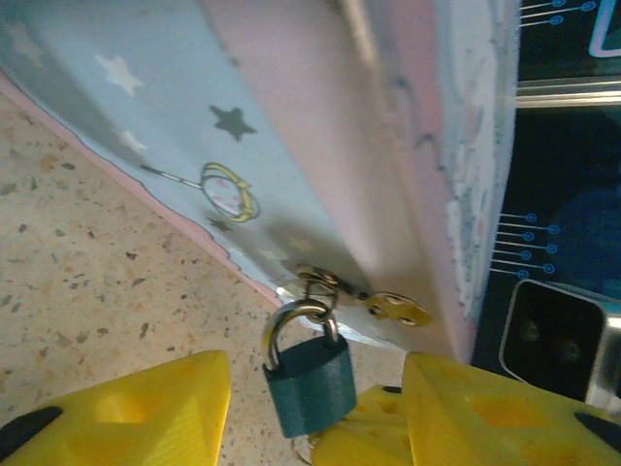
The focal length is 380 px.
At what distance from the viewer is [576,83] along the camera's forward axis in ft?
2.330

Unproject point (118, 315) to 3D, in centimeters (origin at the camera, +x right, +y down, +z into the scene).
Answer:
(-5.0, 2.1, 9.7)

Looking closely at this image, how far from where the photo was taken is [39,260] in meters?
0.080

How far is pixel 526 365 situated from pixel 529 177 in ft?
2.254

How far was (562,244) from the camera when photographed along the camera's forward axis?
26.77 inches

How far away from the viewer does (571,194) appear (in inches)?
27.37

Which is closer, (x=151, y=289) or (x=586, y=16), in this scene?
(x=151, y=289)

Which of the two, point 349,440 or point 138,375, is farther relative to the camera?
point 349,440

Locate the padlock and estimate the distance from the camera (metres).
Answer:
[312, 382], 0.106 metres

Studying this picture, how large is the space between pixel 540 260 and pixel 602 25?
394mm

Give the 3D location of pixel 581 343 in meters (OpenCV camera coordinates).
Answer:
(0.101, 0.041, 0.140)

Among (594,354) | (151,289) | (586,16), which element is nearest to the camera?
(151,289)

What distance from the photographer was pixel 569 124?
2.390 feet

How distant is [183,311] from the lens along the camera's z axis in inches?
4.56

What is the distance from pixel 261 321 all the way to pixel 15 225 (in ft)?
0.310

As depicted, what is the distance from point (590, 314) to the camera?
138 mm

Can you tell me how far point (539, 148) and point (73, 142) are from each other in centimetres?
84.6

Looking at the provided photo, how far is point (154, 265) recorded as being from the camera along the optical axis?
0.105 m

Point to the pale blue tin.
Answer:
(175,116)
